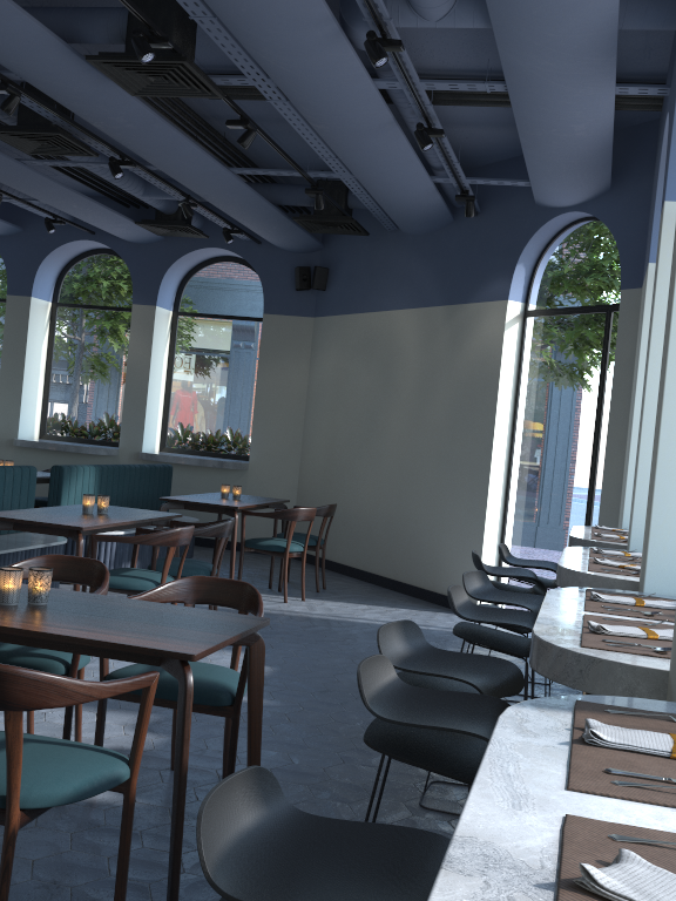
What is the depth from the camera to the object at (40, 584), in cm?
349.1
